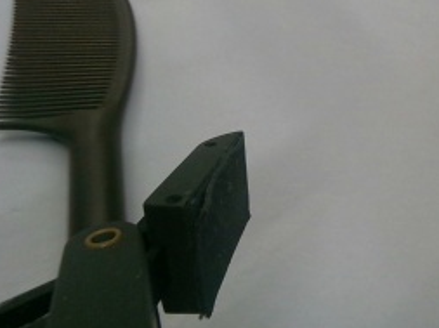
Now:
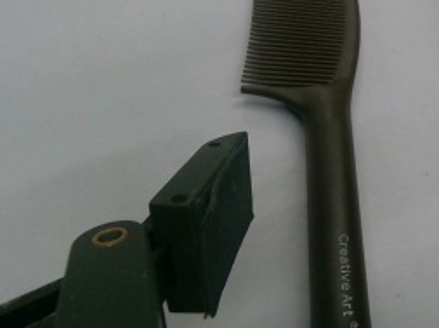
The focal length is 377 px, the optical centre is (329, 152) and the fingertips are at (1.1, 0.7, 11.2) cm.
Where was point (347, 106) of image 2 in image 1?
[117, 127]
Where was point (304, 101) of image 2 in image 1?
[67, 128]
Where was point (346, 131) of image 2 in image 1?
[113, 151]
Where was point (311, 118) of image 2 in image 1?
[75, 144]
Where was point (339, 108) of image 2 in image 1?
[105, 130]
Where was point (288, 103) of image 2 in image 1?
[52, 132]
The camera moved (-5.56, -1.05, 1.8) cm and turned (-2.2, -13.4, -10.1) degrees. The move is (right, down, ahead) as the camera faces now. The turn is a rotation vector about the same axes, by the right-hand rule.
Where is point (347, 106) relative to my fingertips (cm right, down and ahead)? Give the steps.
In image 1: (117, 127)
Lens distortion: small
Corrected for the turn = (117, 127) rotated by (2.2, 13.4, 10.1) degrees = (228, 89)
Disparity in x = 228 - 347 = -119 px
Pixels from centre = 228 - 329 = -101 px
Depth = (focal length * move right - pixels from centre * move ahead) / disparity = (377 * (-5.56) - (-101) * 1.8) / (-119) = (-2096.12 - (-181.8)) / (-119) = -1914.32 / (-119) = 16.1 cm
Right of the camera = (x - centre x) * depth / focal length = (347 - 329) * 16.1 / 377 = 0.8 cm
Down from the camera = (y - centre y) * depth / focal length = (106 - 152) * 16.1 / 377 = -2.0 cm
From the fingertips = (right, down, depth) - fingertips = (0.8, -2.0, 16.1) - (1.1, 0.7, 11.2) = (-0.3, -2.7, 4.9) cm
Between the fingers? no
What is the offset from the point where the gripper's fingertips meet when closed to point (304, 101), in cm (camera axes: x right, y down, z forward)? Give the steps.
In image 1: (67, 128)
Lens distortion: small
Corrected for the turn = (67, 128) rotated by (2.2, 13.4, 10.1) degrees = (188, 84)
Disparity in x = 188 - 304 = -116 px
Pixels from centre = 188 - 329 = -141 px
Depth = (focal length * move right - pixels from centre * move ahead) / disparity = (377 * (-5.56) - (-141) * 1.8) / (-116) = (-2096.12 - (-253.8)) / (-116) = -1842.32 / (-116) = 15.9 cm
Right of the camera = (x - centre x) * depth / focal length = (304 - 329) * 15.9 / 377 = -1.1 cm
Down from the camera = (y - centre y) * depth / focal length = (101 - 152) * 15.9 / 377 = -2.2 cm
From the fingertips = (right, down, depth) - fingertips = (-1.1, -2.2, 15.9) - (1.1, 0.7, 11.2) = (-2.2, -2.9, 4.7) cm
Between the fingers? no
